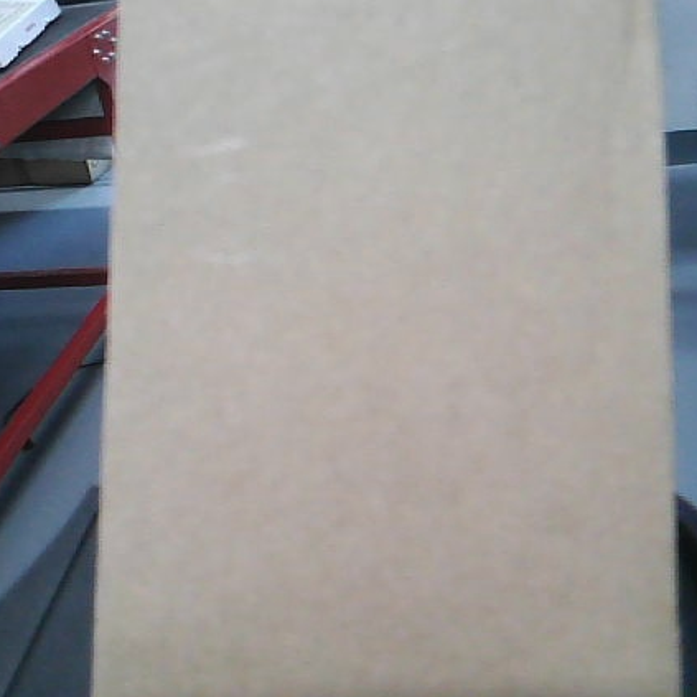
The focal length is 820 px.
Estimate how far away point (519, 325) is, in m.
0.071
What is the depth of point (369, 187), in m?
0.071
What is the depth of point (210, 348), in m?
0.072
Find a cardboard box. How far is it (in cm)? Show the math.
Position in the image: (388, 327)
Endpoints: (107, 342), (669, 342)
Size in the image = 669 − 107 = 562 px
Actual size ≈ 5.0 cm
Distance from the camera = focal length × actual size ÷ size in the image = 820 × 5.0 ÷ 562 = 7.3 cm
